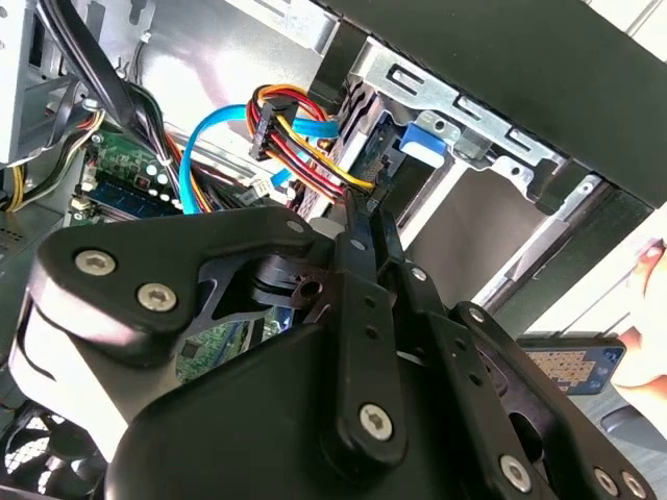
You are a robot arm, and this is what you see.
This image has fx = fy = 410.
Query: Determine the additional camera distance of the spot at pixel (597, 146) over the spot at pixel (202, 429). A rough figure will do. Tell me briefly.
Result: About 0.08 meters.
Query: How far is the spot at pixel (23, 120) from where the picture was taken? A rough figure will do. Tell me briefly.
Result: Roughly 0.21 meters from the viewpoint.
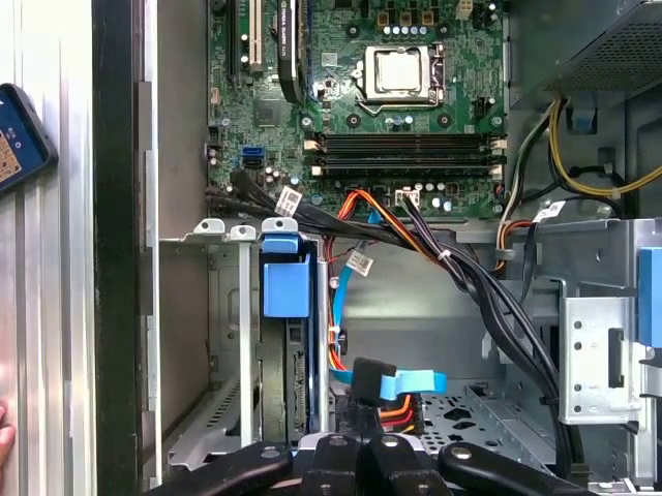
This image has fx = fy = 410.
Query: Determine the additional camera distance of the spot at pixel (38, 82) over the spot at pixel (573, 262). A rough figure will do. Tell me briefly.
Result: About 0.11 meters.
Query: How far is the spot at pixel (489, 88) from where the picture was taken? A rough figure will do. Tell me briefly.
Result: Roughly 0.34 meters from the viewpoint.
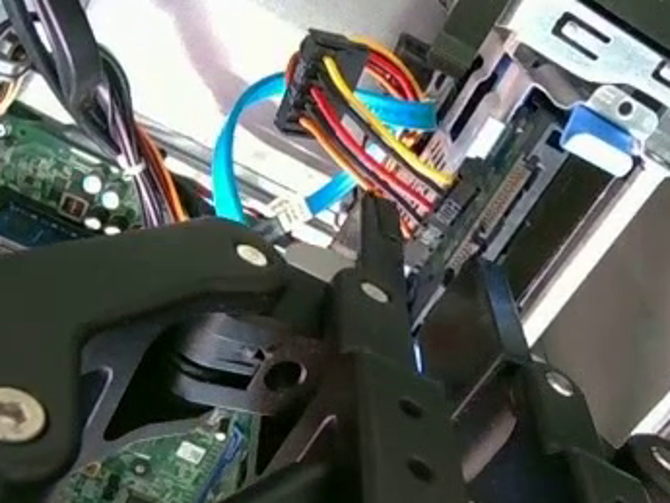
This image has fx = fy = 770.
Query: Determine the additional camera distance of the spot at pixel (354, 100) over the spot at pixel (358, 397). A rough figure will do. Tell me briefly.
Result: About 0.08 meters.
Query: How far is the spot at pixel (616, 352) from where the picture was taken? A rough figure will do. Tell me briefly.
Result: Roughly 0.27 meters from the viewpoint.
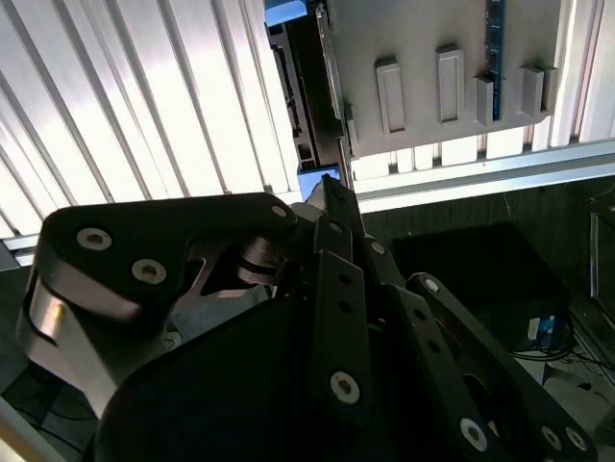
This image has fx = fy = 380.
Query: How far is the spot at pixel (548, 232) from where the picture was taken? A rough figure will do. Tell me briefly.
Result: Roughly 1.28 meters from the viewpoint.
